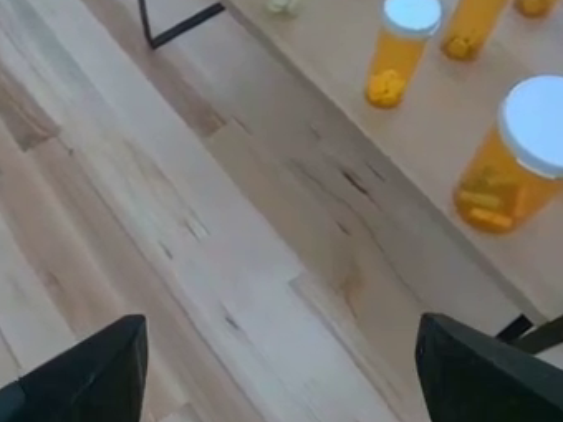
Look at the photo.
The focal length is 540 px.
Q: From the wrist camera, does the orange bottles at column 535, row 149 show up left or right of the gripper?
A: The orange bottles at column 535, row 149? right.
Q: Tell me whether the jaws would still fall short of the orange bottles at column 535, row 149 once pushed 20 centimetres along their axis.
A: nope
